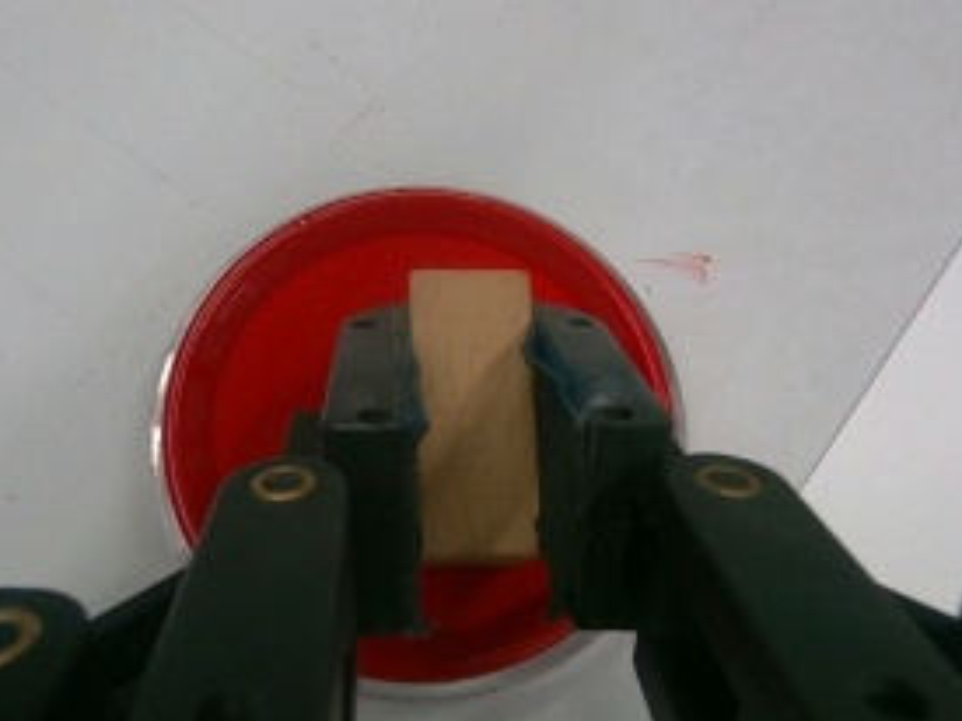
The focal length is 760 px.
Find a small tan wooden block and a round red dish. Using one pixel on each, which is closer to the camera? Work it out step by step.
Small tan wooden block: at (470, 306), depth ≈ 8.8 cm
Round red dish: at (327, 271), depth ≈ 12.0 cm
Compare the depths: 8.8 < 12.0
Answer: small tan wooden block
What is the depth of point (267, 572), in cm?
6.2
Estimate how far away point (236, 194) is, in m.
0.138
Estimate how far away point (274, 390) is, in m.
0.115
